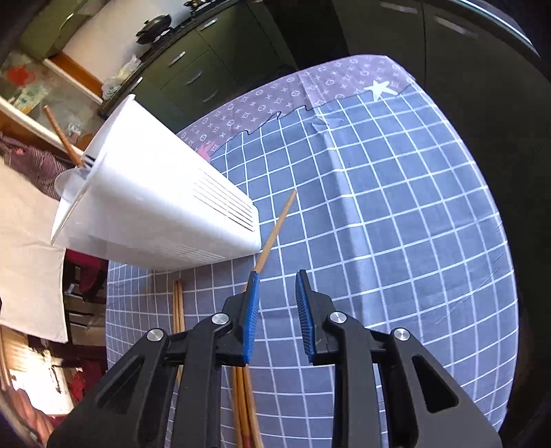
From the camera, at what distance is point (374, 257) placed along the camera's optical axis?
0.510 ft

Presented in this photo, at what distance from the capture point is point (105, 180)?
0.218 feet

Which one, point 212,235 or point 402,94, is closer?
point 212,235

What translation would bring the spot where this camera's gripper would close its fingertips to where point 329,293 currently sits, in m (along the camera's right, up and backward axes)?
(0.044, -0.016, -0.032)

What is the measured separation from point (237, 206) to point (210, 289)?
10.1 cm

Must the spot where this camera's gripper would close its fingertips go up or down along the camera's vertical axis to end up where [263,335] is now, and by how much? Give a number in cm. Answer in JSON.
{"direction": "down", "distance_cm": 6.1}

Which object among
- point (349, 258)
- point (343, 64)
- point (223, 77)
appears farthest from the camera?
point (223, 77)

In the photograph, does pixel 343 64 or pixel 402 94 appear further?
pixel 343 64

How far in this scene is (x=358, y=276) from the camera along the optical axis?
156mm

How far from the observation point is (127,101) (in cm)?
7.5

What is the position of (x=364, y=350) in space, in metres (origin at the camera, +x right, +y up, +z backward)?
(0.032, -0.043, -0.060)

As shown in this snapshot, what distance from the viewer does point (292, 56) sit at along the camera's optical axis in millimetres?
1146

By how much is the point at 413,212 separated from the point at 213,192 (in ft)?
0.52

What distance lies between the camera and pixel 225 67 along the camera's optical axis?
123.5 centimetres

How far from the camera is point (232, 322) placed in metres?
0.08

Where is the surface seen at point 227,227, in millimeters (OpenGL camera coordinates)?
(-33, 0, -146)

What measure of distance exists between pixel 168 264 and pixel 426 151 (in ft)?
0.93

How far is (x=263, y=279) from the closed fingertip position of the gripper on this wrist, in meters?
0.06

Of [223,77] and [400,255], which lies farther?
[223,77]

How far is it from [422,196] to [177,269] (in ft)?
0.86

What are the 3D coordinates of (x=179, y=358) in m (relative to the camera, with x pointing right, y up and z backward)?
(-0.035, -0.048, -0.061)

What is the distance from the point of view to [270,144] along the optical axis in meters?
0.24

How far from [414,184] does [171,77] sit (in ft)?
5.37

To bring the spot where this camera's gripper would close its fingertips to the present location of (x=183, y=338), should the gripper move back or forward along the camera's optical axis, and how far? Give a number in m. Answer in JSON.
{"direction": "back", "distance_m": 0.060}

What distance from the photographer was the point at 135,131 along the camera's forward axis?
7.9 cm

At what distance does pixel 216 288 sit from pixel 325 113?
9.06 inches

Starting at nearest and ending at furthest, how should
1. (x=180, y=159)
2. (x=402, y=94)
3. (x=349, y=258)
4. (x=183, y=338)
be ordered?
(x=183, y=338) < (x=180, y=159) < (x=349, y=258) < (x=402, y=94)
